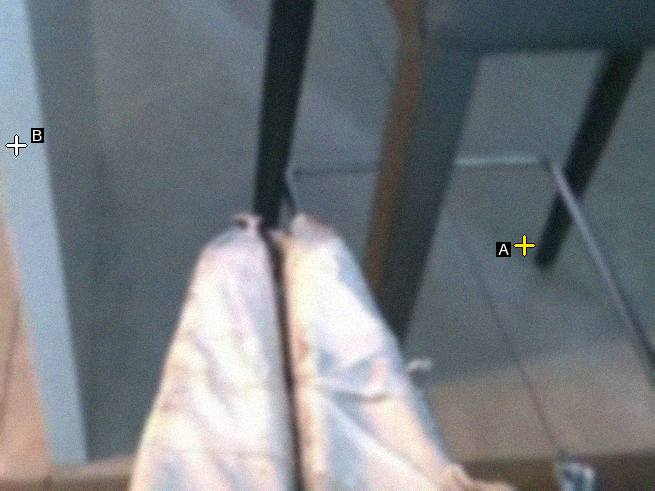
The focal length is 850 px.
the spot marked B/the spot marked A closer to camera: the spot marked B
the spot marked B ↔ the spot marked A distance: 0.83 m
